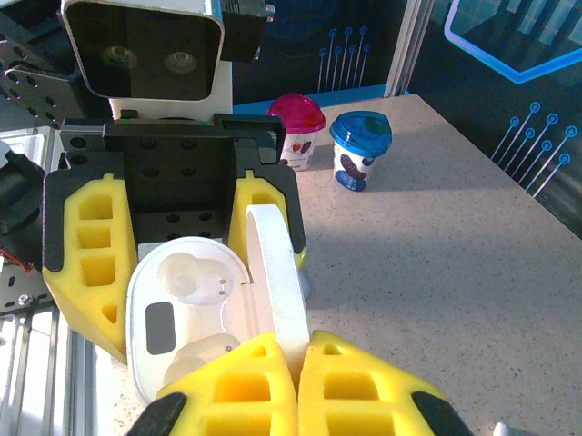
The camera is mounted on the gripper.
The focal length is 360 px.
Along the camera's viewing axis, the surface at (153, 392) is 10.3 cm out.
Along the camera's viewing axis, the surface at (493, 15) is 63.2 cm out.
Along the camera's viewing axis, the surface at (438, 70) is 78.1 cm out.
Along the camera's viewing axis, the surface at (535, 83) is 58.7 cm out.
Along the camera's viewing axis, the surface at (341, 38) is 77.2 cm out.
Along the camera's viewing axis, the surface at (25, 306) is 42.6 cm out.
